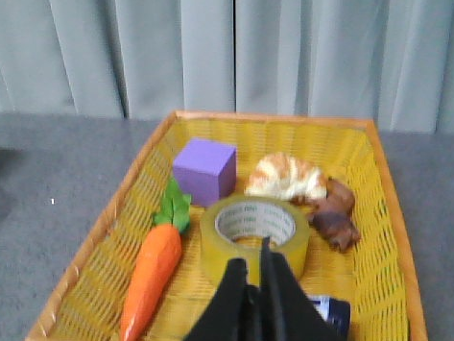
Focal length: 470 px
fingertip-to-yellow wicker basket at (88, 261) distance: 34.7 centimetres
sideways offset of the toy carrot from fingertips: 9.6 centimetres to the left
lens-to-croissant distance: 55.7 centimetres
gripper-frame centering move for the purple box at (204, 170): 5.6 centimetres to the left / 12.4 centimetres down
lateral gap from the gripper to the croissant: 3.8 centimetres to the right
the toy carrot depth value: 44.2 centimetres
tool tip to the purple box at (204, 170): 42.4 centimetres
